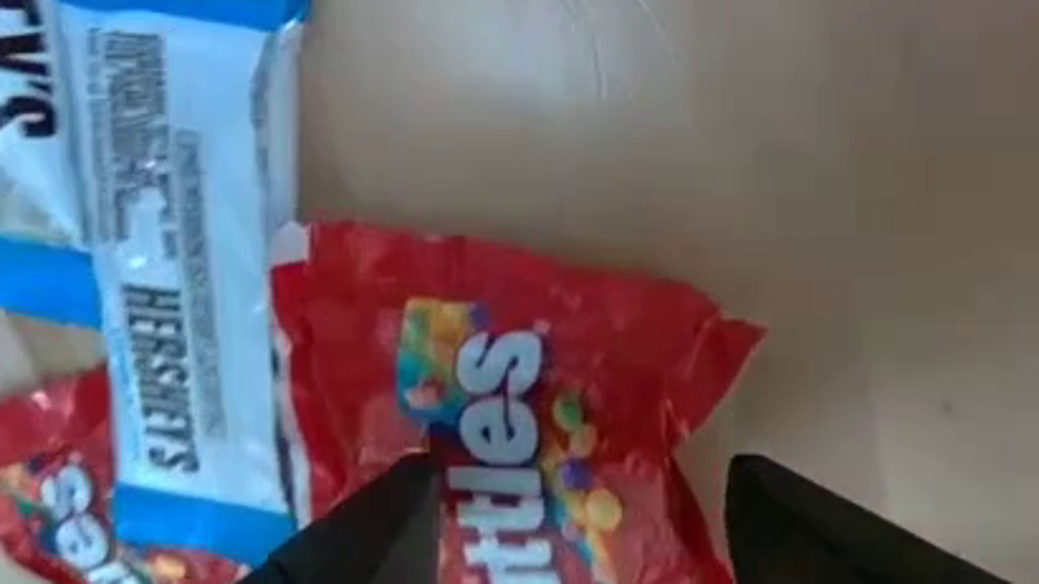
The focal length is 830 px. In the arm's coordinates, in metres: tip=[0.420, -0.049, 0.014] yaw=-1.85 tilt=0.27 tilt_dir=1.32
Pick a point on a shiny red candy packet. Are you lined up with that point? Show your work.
Shiny red candy packet: pixel (522, 362)
Spot straight below the gripper: (606, 499)
Gap right in the picture ≈ -0.011 m
Gap up in the picture ≈ 0.020 m
Picture right, in the arm's axes = (cos(yaw), sin(yaw)) = (cos(-1.85), sin(-1.85)) = (-0.276, -0.961)
Picture up, in the arm's axes = (-sin(yaw), cos(yaw)) = (0.961, -0.276)
Move = gap right · picture right + gap up · picture up = -0.011 · (-0.276, -0.961) + 0.020 · (0.961, -0.276) = (0.022, 0.005) m
New position = tip + move = (0.420, -0.049) + (0.022, 0.005) = (0.442, -0.044) m
Distance to move = √(0.022² + 0.005²) = 0.023 m
Lined up (within 0.02 m)? 0.023 ≥ 0.02, so no
